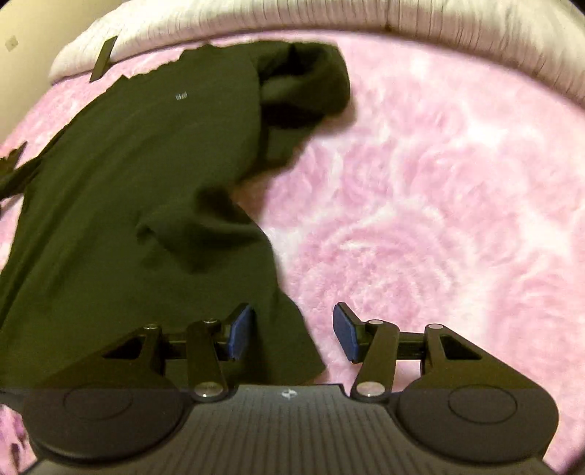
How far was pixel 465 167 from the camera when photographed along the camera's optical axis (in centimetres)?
23.7

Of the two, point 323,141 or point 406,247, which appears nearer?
point 406,247

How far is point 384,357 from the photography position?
0.234ft

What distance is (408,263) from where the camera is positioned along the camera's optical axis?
8.10 inches

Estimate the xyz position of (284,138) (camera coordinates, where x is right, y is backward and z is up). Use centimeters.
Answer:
(-0.1, -25.7, 10.9)

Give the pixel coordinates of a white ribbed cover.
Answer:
[457, 40]

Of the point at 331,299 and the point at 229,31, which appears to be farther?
the point at 229,31

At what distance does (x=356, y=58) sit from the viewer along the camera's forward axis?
0.342m

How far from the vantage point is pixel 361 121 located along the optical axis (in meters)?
0.280

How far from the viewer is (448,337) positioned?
0.079 meters

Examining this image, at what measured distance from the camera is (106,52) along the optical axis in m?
0.547

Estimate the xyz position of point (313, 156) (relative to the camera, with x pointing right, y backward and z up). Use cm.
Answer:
(2.8, -26.5, 9.3)

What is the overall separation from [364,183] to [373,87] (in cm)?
17.5

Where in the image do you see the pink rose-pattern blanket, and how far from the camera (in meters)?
(439,190), 0.230 meters

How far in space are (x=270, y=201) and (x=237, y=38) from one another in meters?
0.453

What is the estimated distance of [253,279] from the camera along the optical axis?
16.9cm

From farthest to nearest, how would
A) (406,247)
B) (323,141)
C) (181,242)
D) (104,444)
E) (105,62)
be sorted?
(105,62)
(323,141)
(406,247)
(181,242)
(104,444)

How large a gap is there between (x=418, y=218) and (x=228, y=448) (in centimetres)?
23.1

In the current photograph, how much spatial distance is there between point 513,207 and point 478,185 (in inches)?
1.97
